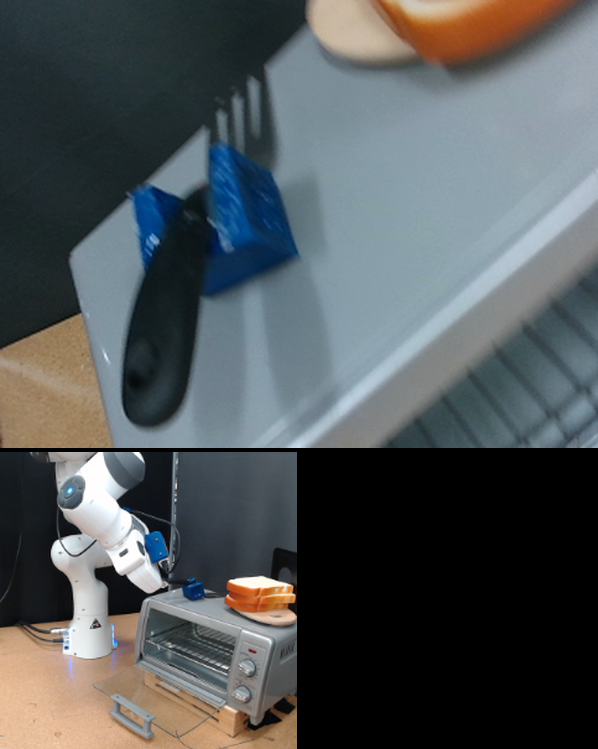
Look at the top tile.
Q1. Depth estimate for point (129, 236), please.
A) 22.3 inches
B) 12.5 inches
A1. B) 12.5 inches

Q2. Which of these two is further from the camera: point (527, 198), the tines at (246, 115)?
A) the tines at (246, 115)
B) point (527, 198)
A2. A) the tines at (246, 115)

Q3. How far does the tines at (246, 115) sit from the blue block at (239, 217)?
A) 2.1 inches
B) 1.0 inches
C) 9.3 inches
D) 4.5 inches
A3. D) 4.5 inches

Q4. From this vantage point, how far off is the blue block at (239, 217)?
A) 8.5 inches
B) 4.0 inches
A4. A) 8.5 inches

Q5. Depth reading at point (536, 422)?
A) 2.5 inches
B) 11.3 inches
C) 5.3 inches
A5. B) 11.3 inches

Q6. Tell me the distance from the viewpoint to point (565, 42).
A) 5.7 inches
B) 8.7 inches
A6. B) 8.7 inches

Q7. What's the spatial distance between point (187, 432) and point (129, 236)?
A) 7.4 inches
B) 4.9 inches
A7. B) 4.9 inches

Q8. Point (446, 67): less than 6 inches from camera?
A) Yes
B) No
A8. B) No

